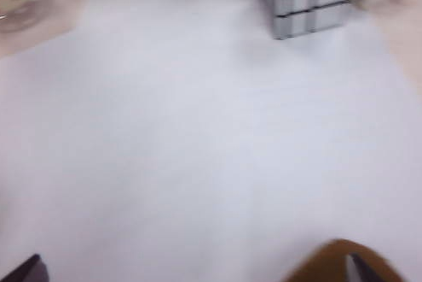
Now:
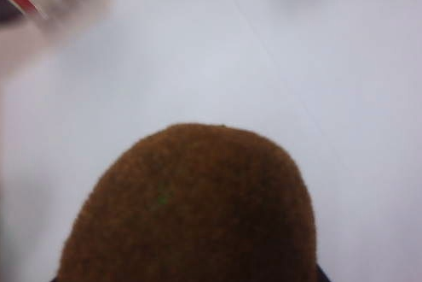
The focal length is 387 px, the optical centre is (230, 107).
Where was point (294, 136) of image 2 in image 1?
[248, 167]
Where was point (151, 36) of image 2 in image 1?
[118, 60]
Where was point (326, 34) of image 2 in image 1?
[276, 87]
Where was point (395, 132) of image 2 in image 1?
[324, 172]
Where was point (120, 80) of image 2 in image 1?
[86, 98]
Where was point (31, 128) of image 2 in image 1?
out of view
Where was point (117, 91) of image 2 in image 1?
[82, 108]
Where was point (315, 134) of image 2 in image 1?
[264, 167]
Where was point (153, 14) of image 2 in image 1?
[119, 39]
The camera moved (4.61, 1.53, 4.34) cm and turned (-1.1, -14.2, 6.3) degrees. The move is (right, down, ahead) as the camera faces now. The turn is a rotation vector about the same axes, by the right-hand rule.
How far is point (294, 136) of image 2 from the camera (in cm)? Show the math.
In image 1: (248, 167)
Lens distortion: small
Corrected for the turn = (248, 167) rotated by (1.1, 14.2, -6.3) degrees = (353, 154)
Disparity in x = 353 - 294 = 59 px
Pixels from centre = 353 - 230 = 123 px
Depth = (focal length * move right - pixels from centre * move ahead) / disparity = (387 * 4.61 - 123 * 4.34) / 59 = (1784.07 - 533.82) / 59 = 1250.25 / 59 = 21.2 cm
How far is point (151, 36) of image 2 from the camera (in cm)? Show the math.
In image 1: (118, 60)
Lens distortion: small
Corrected for the turn = (118, 60) rotated by (1.1, 14.2, -6.3) degrees = (212, 61)
Disparity in x = 212 - 151 = 61 px
Pixels from centre = 212 - 230 = -18 px
Depth = (focal length * move right - pixels from centre * move ahead) / disparity = (387 * 4.61 - (-18) * 4.34) / 61 = (1784.07 - (-78.12)) / 61 = 1862.19 / 61 = 30.5 cm
